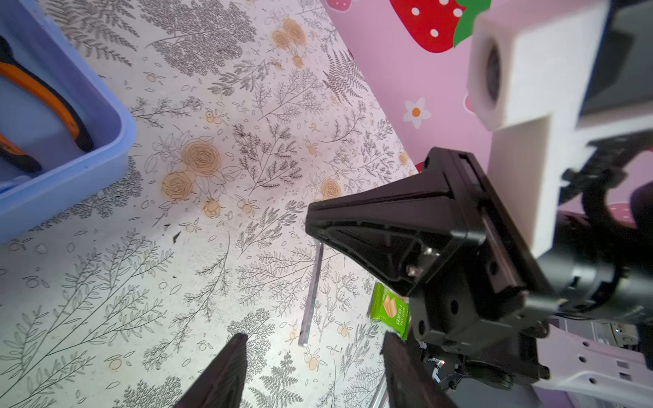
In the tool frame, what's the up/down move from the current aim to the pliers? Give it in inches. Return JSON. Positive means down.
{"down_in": -3.0}
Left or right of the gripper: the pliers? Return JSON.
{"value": "left"}
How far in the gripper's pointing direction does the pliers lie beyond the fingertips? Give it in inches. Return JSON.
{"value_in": 5.7}
